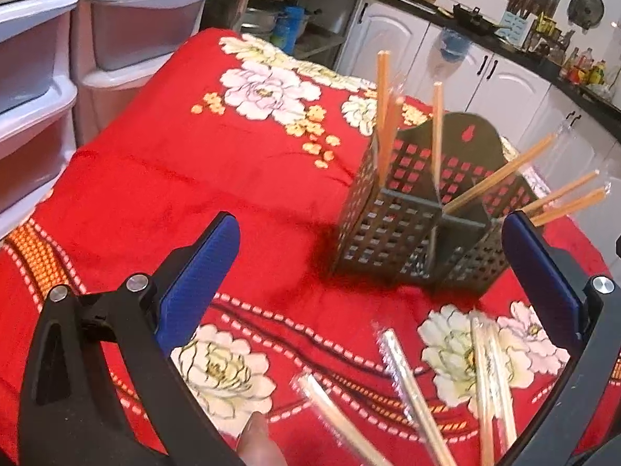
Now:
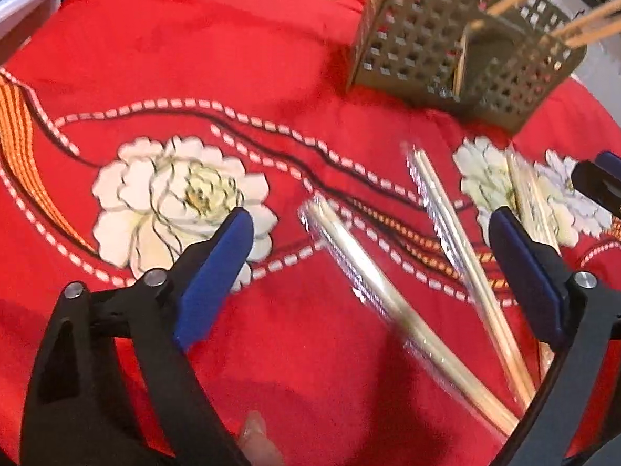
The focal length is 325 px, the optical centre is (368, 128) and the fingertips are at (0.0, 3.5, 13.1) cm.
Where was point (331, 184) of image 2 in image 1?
[316, 361]
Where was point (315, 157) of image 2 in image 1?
[303, 340]
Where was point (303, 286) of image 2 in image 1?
[294, 433]
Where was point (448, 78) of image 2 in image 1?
[418, 263]
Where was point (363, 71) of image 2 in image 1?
[345, 260]
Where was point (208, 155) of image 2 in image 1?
[221, 337]
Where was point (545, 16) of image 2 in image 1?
[508, 196]
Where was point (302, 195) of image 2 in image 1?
[294, 370]
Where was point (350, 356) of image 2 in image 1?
out of view
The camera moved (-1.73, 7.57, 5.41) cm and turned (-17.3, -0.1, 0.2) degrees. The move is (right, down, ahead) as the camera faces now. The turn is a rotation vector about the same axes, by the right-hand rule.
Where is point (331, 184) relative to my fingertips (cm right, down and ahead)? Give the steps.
Match in image 1: (316, 361)
Lens distortion: too large to triangulate
Depth by eye: about 18.0 cm
Right of the camera = (x - centre x) * depth / focal length = (331 - 368) * 18.0 / 325 = -2.0 cm
Down from the camera = (y - centre y) * depth / focal length = (184 - 128) * 18.0 / 325 = 3.1 cm
From the fingertips = (right, down, depth) - fingertips = (-2.0, 3.1, 18.0) - (0.0, 3.5, 13.1) = (-2.0, -0.4, 4.9) cm
Between the fingers? no
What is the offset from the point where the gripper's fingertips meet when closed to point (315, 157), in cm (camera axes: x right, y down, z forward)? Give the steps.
Match in image 1: (303, 340)
Lens distortion: too large to triangulate
Depth by eye: about 18.9 cm
Right of the camera = (x - centre x) * depth / focal length = (315 - 368) * 18.9 / 325 = -3.1 cm
Down from the camera = (y - centre y) * depth / focal length = (157 - 128) * 18.9 / 325 = 1.7 cm
From the fingertips = (right, down, depth) - fingertips = (-3.1, 1.7, 18.9) - (0.0, 3.5, 13.1) = (-3.1, -1.8, 5.8) cm
Between the fingers? no
